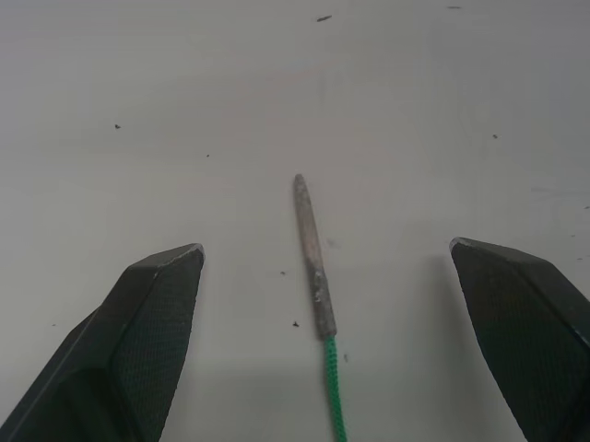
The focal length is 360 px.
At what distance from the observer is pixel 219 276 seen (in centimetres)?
10.7

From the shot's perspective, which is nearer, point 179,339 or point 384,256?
point 179,339

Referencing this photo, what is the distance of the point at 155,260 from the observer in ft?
0.267

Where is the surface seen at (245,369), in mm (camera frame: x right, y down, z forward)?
(-13, 39, 94)

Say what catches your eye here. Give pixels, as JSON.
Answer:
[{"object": "lace", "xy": [331, 386]}]

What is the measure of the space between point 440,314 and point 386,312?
1.5cm

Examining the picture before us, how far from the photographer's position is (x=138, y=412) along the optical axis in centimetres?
6.2

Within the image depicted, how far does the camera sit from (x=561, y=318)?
0.199 feet

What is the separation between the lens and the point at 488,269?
0.265 ft

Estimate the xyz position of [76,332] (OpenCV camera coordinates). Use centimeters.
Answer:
(-3.8, 2.0, 6.3)

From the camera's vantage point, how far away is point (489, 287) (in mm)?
80

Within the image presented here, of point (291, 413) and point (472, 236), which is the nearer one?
point (291, 413)

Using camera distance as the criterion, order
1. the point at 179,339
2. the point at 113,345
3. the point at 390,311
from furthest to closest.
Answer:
the point at 390,311 → the point at 179,339 → the point at 113,345

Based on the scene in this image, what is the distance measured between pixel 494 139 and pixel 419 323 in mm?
75

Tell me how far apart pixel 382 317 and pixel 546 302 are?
43 mm

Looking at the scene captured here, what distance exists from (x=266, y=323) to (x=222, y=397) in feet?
0.070

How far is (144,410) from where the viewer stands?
6.4cm

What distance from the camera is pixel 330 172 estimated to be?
124 millimetres
